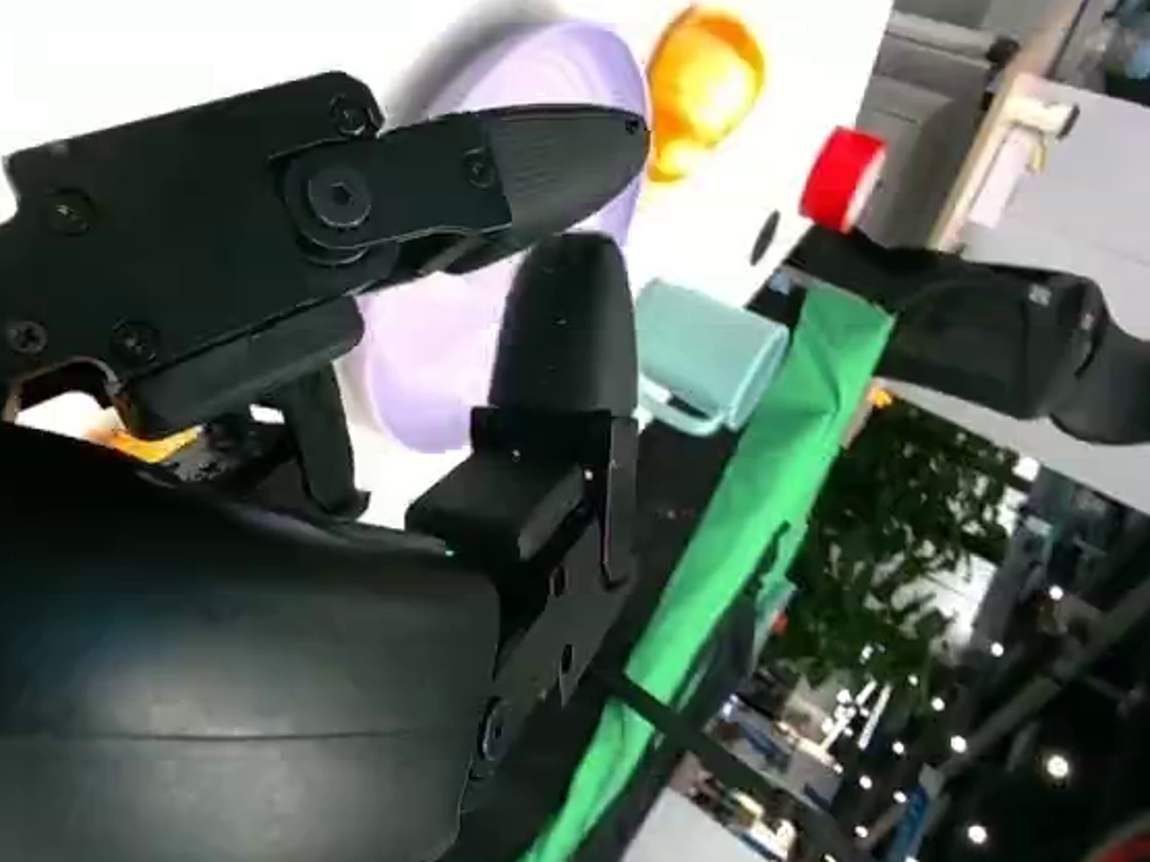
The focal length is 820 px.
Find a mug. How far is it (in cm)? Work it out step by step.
Location: (711, 353)
Endpoints: (673, 425), (720, 303)
Span in the image = √((720 − 673)² + (425 − 303)²) = 131 px
Actual span ≈ 9.1 cm
Depth = focal length × actual span / span in the image = 820 × 9.1 / 131 = 57.0 cm
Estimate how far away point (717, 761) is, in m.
0.791
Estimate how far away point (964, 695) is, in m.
4.752
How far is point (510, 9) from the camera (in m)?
0.306
